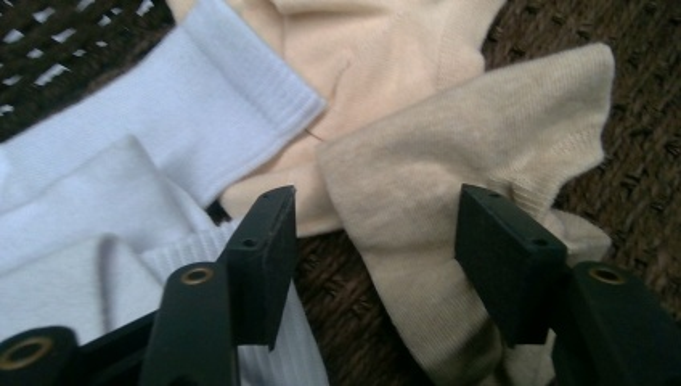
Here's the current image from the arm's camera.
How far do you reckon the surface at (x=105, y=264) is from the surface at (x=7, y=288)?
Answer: My estimate is 22 mm.
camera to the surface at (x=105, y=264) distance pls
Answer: Estimated at 92 mm.
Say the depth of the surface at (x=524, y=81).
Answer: 95 mm from the camera.
